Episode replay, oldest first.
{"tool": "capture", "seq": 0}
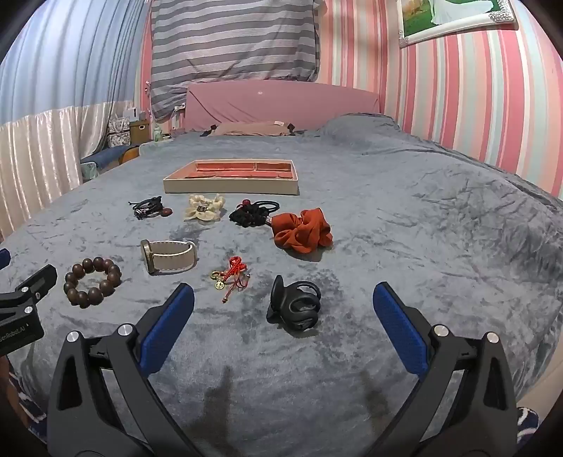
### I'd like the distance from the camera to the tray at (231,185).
Maybe 47.8 cm.

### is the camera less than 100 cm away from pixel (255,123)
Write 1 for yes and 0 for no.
0

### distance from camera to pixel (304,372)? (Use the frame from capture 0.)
14.5 cm or so.

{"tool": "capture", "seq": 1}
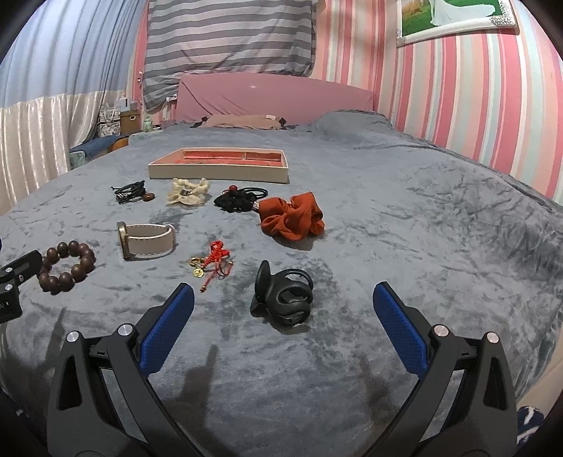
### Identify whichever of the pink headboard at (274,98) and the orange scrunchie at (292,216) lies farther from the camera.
The pink headboard is deeper.

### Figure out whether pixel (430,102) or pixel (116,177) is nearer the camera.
It looks like pixel (116,177) is nearer.

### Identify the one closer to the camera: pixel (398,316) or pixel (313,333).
Pixel (398,316) is closest.

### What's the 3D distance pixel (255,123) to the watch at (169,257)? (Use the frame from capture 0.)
Roughly 189.1 cm.

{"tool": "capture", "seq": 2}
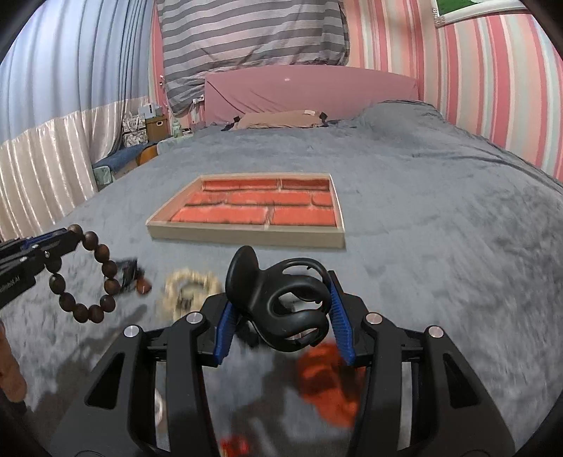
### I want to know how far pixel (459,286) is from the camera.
About 21.0 cm from the camera.

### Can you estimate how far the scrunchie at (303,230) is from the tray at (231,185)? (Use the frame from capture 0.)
Around 26.4 cm, point to point.

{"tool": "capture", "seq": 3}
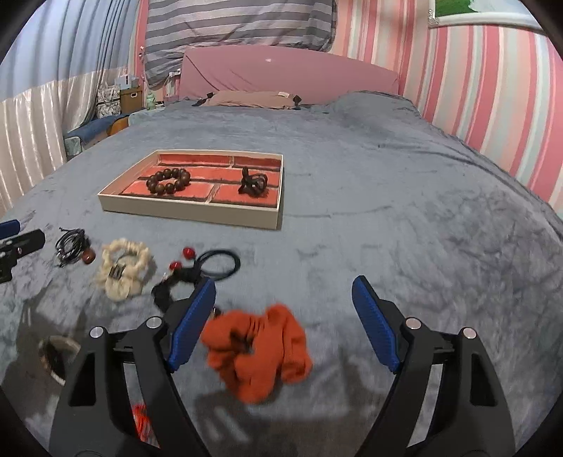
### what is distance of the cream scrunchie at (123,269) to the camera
Its depth is about 19.6 cm.

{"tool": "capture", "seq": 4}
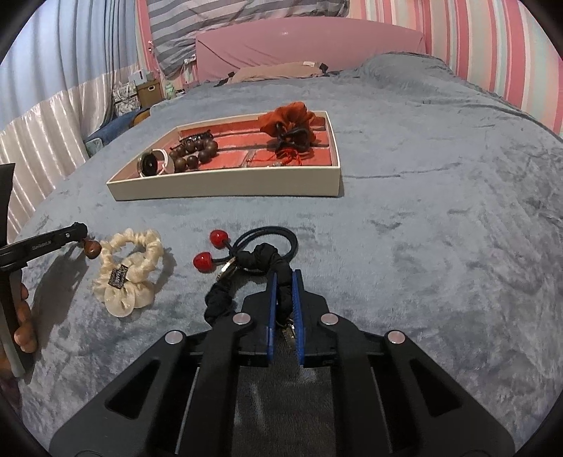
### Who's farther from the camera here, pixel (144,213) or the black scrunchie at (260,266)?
Pixel (144,213) is more distant.

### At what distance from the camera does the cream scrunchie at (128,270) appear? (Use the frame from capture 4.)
I'd say 13.3 cm.

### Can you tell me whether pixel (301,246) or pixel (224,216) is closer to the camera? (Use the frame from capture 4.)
The nearer one is pixel (301,246).

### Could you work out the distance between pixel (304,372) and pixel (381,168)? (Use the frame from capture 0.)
Straight line: 72.4 cm.

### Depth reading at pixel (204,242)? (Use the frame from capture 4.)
Somewhere near 18.7 cm.

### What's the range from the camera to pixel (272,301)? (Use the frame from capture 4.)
9.0 cm or so.

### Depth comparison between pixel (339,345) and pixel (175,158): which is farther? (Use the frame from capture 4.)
The farther one is pixel (175,158).

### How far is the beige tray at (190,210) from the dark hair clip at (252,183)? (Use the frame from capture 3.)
I get 12.0 cm.

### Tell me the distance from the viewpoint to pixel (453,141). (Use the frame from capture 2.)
Depth: 56.6 cm.

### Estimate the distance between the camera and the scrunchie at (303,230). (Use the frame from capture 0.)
The scrunchie at (303,230) sits about 27.7 cm away.

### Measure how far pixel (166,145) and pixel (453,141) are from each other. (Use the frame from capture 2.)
Estimated: 208.8 cm.

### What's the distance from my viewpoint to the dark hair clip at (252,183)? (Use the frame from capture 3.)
About 36.6 cm.

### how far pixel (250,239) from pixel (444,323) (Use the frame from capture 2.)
That's roughly 28.3 cm.

